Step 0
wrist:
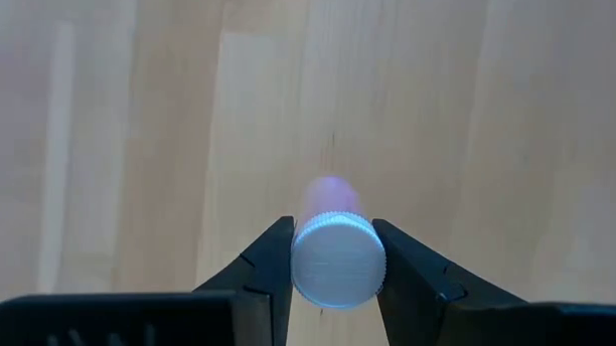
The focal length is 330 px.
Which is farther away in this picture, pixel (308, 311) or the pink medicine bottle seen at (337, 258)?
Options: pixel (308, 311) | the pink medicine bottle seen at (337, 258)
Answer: pixel (308, 311)
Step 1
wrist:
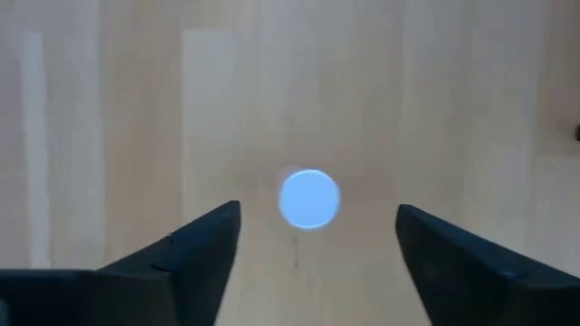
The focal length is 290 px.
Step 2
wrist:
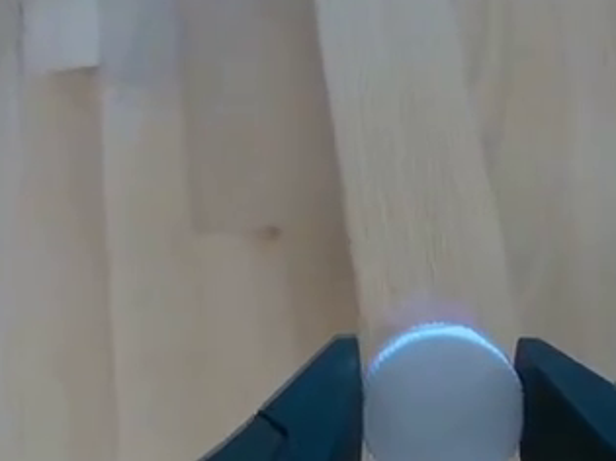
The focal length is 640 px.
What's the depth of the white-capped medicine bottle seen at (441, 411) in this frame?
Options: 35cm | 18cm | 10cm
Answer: 10cm
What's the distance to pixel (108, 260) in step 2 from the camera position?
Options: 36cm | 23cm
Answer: 36cm
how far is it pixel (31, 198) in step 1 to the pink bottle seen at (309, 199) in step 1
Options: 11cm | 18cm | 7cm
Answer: 18cm
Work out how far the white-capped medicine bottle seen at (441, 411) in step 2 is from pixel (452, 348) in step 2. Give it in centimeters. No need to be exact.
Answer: 1cm
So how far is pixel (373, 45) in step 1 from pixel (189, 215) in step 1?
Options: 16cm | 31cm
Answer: 16cm
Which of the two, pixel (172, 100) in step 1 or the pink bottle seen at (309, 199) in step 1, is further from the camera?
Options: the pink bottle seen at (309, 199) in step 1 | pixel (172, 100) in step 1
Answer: pixel (172, 100) in step 1
